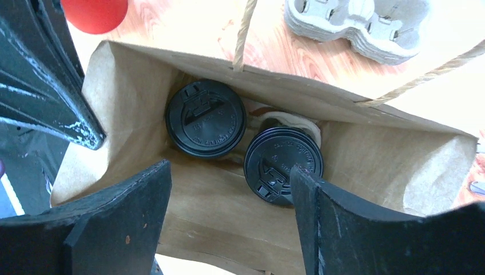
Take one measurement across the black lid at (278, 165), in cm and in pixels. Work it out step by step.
Physical size ≈ 7.9 cm
Opposite edges: (253, 190), (309, 136)
Apparent size = √((309 − 253)² + (190 − 136)²) = 78 px
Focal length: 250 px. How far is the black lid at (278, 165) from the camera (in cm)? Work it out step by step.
Distance from the camera = focal length × physical size ÷ apparent size = 250 × 7.9 ÷ 78 = 25.3 cm
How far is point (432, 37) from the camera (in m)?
0.427
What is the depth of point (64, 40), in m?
0.127
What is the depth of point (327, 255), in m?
0.084
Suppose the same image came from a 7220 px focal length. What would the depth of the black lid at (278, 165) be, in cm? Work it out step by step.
Distance from the camera = focal length × physical size ÷ apparent size = 7220 × 7.9 ÷ 78 = 731.3 cm
